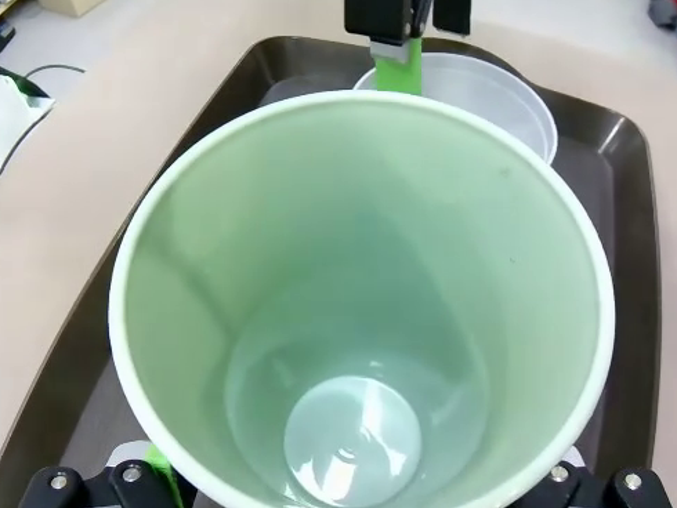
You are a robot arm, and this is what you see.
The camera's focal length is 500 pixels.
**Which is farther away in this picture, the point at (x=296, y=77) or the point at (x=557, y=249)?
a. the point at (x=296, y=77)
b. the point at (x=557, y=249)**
a.

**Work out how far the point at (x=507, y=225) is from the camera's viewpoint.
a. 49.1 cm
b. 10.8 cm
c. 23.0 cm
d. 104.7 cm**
b.

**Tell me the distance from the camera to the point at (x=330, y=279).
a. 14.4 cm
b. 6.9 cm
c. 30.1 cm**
a.

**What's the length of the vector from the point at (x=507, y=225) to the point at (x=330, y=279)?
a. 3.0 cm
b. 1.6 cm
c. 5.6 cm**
c.

